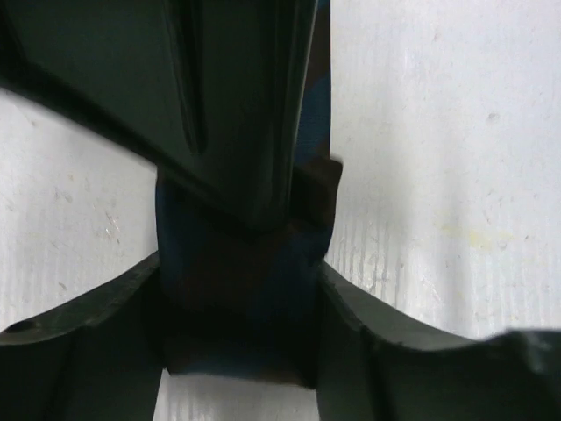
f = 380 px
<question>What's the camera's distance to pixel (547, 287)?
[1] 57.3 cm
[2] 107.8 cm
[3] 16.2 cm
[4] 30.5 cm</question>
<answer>3</answer>
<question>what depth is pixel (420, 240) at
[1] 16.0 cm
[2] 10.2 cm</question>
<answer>1</answer>
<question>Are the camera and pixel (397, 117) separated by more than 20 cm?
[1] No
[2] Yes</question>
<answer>1</answer>
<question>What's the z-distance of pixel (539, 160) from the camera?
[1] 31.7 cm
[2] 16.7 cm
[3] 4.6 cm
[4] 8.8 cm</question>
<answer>2</answer>
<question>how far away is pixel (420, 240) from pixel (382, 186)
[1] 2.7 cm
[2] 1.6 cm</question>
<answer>1</answer>
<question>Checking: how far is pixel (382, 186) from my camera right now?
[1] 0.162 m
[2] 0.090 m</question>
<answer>1</answer>
